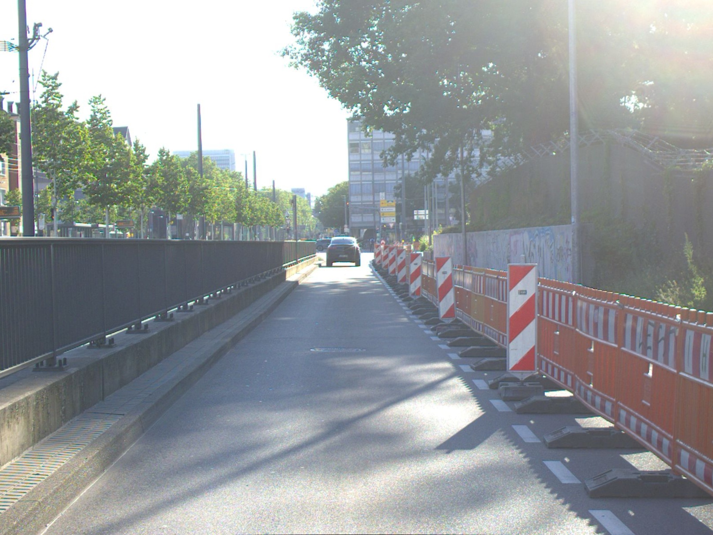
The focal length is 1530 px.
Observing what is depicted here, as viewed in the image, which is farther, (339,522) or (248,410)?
(248,410)

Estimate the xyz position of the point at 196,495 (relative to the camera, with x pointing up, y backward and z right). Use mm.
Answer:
(-1411, -9498, -997)

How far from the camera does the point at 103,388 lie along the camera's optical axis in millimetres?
12354

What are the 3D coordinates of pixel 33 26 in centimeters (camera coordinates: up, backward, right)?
(686, -4376, -927)

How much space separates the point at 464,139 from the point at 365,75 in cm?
492

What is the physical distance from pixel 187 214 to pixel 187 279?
57.8m

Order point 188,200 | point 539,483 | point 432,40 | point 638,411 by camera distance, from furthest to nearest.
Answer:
point 188,200
point 432,40
point 638,411
point 539,483

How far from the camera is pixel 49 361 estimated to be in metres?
11.1

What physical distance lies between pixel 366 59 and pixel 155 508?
179 feet

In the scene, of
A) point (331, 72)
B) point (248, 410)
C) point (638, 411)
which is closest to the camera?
point (638, 411)

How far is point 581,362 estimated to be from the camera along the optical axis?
46.0ft

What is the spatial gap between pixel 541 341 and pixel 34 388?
574 centimetres

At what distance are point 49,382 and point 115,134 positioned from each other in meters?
47.0

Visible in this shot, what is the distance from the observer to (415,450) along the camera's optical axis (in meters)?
11.5

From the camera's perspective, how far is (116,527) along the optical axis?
819 centimetres

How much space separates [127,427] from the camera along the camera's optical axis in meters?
11.5

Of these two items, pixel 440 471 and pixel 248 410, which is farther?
pixel 248 410

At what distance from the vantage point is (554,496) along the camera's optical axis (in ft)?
30.8

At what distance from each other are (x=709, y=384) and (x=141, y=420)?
4976 millimetres

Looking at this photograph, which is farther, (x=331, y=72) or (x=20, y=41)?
(x=331, y=72)

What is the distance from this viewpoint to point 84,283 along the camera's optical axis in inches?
499

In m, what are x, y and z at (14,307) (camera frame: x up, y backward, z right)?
(-0.26, -10.02, -2.24)

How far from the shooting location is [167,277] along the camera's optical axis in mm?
18045
